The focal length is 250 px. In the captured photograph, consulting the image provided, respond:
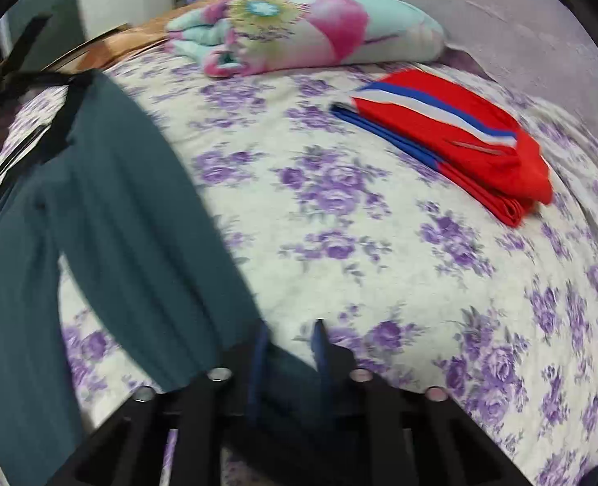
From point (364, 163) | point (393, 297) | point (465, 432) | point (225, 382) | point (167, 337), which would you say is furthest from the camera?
point (364, 163)

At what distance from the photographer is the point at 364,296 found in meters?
0.126

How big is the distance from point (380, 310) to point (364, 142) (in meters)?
0.145

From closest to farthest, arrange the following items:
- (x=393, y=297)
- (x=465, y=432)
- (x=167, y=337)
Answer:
(x=465, y=432)
(x=167, y=337)
(x=393, y=297)

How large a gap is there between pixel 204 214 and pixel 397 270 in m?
0.115

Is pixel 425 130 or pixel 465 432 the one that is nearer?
pixel 465 432

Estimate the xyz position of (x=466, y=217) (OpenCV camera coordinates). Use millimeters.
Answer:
(129, -22, 164)

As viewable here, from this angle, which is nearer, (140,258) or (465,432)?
(465,432)

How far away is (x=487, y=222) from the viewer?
0.541 feet

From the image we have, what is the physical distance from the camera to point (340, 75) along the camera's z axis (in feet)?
0.920

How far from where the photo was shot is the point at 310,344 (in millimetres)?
111

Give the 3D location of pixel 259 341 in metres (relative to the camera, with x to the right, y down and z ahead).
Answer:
(-0.015, 0.038, 0.091)

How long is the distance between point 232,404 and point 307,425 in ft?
0.153

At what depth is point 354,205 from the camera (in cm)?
16.0

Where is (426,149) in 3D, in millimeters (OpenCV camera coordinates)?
(117, -88, 200)

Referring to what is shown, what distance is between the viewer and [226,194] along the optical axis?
16.2cm

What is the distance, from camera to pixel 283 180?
17.0cm

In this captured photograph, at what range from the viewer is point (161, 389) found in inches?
3.58

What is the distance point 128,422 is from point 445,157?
0.877ft

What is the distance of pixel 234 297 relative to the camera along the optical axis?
11.7 cm

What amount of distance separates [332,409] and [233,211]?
4.99 inches

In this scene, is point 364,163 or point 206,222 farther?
point 364,163

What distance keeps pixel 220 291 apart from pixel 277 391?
0.054 metres
